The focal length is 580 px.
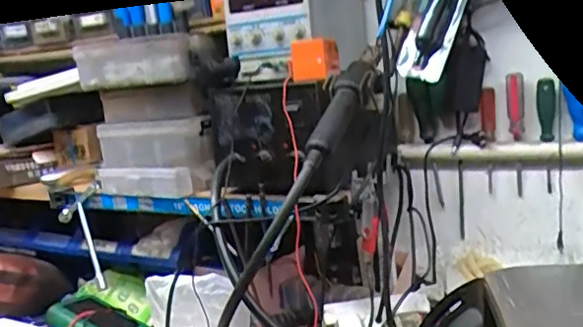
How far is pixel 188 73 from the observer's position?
0.77 m

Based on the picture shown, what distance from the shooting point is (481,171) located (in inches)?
33.42

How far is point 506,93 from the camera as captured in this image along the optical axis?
2.633ft

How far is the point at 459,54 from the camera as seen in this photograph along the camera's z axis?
2.552ft

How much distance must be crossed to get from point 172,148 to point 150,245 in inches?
8.37

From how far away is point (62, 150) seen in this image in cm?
98.8

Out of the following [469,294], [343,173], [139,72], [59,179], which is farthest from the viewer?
[59,179]

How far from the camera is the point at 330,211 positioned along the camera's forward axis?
0.66m

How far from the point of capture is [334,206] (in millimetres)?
664

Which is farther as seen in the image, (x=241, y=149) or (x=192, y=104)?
(x=192, y=104)

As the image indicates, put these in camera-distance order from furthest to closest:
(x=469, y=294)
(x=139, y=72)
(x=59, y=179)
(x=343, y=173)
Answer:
(x=59, y=179) > (x=139, y=72) > (x=343, y=173) > (x=469, y=294)

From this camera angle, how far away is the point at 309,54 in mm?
655

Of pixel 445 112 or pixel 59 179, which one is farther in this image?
pixel 59 179

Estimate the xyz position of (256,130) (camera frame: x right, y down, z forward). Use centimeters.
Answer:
(-4.3, -4.1, 71.3)

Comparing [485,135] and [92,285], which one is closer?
[485,135]

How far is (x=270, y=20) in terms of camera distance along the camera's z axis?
2.374ft

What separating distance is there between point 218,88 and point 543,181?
47.1cm

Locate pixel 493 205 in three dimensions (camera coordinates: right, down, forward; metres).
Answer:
(0.299, 0.062, 0.856)

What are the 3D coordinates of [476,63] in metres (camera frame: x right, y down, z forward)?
(0.258, -0.139, 0.808)

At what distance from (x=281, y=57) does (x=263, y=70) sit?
32mm

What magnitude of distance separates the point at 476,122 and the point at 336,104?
304 millimetres

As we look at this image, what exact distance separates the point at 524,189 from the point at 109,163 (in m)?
0.60

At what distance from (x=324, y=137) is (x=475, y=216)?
386mm
